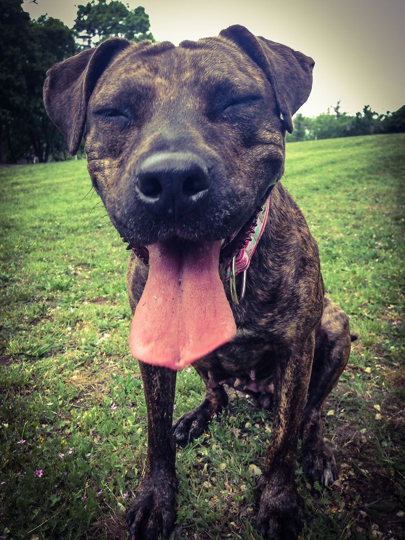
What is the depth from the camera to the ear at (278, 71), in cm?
43.5
